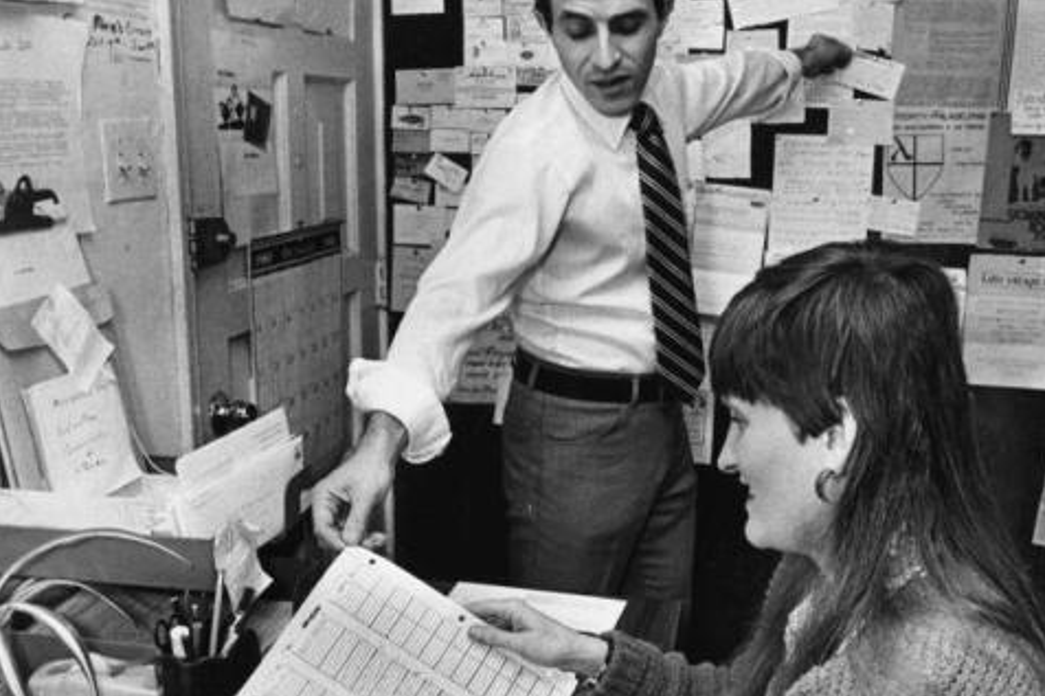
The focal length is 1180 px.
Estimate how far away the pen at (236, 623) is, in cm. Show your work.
Edges: (246, 596), (224, 658)
Real size across the line of sight ≈ 6.7 cm
Apparent size = sqrt((246 - 224)^2 + (658 - 596)^2) = 66 px
Distance = focal length * real size / apparent size = 1180 * 6.7 / 66 = 119.8 cm
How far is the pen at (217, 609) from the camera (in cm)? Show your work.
Edges: (220, 572), (213, 657)
Real size across the line of sight ≈ 8.4 cm
Apparent size = sqrt((220 - 213)^2 + (657 - 572)^2) = 85 px
Distance = focal length * real size / apparent size = 1180 * 8.4 / 85 = 116.6 cm
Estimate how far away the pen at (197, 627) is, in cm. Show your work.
Edges: (198, 602), (198, 656)
Real size across the line of sight ≈ 5.3 cm
Apparent size = 656 - 602 = 54 px
Distance = focal length * real size / apparent size = 1180 * 5.3 / 54 = 115.8 cm
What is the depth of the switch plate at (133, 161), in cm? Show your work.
Edges: (129, 119), (129, 202)
Real size across the line of sight ≈ 11.1 cm
Apparent size = 202 - 119 = 83 px
Distance = focal length * real size / apparent size = 1180 * 11.1 / 83 = 157.8 cm
